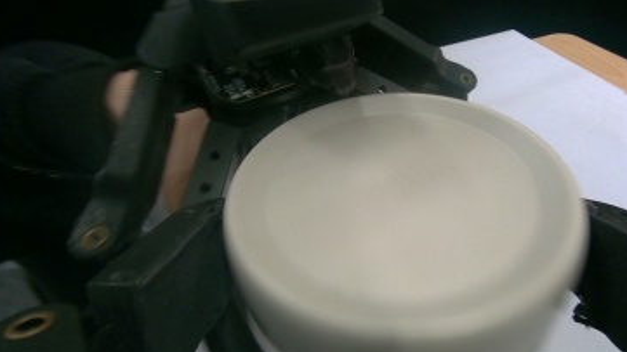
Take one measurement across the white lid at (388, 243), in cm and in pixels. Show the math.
Physical size: about 6.9 cm
Opposite edges: (226, 243), (584, 243)
Size in pixels = 584 - 226 = 358 px
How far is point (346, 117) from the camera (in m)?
0.117
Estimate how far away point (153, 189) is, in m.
0.114
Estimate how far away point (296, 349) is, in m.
0.079
